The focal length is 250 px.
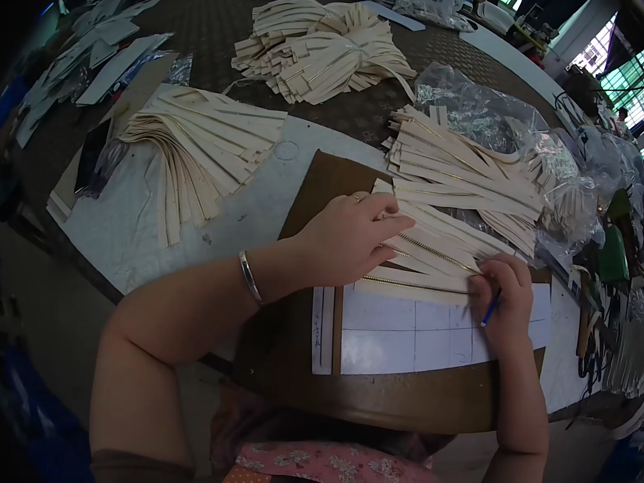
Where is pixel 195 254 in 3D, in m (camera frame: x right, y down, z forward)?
(-0.152, 0.014, 0.270)

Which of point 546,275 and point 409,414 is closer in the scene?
point 409,414

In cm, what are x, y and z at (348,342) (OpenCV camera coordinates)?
(2.7, 10.8, 25.0)

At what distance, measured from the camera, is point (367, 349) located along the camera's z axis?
0.248m

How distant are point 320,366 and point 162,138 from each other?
1.234 ft

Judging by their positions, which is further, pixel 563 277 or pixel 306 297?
pixel 563 277

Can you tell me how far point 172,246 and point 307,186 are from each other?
0.190 metres

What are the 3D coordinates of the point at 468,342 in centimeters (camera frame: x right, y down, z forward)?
(18.6, 13.2, 26.0)

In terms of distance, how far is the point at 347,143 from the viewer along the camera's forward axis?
345 millimetres

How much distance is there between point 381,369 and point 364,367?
0.020m

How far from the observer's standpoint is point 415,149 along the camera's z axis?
1.080 feet

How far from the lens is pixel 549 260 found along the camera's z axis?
312mm

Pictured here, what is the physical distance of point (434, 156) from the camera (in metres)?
0.324

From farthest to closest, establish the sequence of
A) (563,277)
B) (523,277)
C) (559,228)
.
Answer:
(559,228)
(563,277)
(523,277)

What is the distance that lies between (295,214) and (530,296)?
0.313 metres

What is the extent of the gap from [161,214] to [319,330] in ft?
0.810

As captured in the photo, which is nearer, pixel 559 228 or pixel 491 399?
pixel 491 399

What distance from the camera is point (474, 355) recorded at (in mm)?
253

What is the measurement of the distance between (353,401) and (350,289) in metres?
0.131

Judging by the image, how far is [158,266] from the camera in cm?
25.6

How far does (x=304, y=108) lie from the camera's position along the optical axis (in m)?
0.362

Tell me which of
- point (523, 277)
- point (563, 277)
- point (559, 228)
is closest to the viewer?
point (523, 277)

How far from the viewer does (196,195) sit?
0.940 ft
